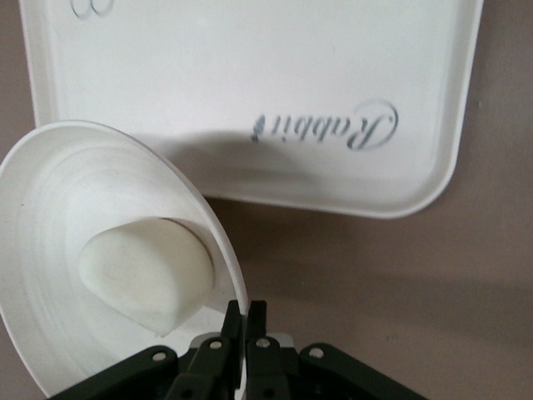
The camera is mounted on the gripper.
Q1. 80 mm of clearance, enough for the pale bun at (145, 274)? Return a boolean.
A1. true

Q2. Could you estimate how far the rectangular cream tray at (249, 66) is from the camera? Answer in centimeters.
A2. approximately 19.8 cm

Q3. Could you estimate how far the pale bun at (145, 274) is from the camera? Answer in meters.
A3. approximately 0.156 m

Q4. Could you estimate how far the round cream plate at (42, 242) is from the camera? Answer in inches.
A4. approximately 8.5 in

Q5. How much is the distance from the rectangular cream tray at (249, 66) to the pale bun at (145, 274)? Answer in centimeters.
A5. approximately 13.5 cm

